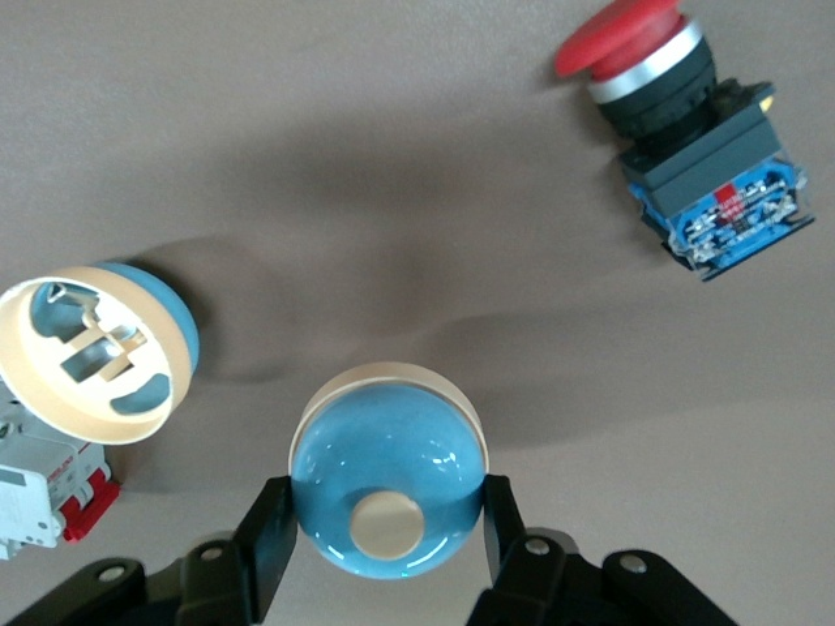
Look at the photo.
Give your best guess for how wide the blue bell is. Answer in cm. 5.8
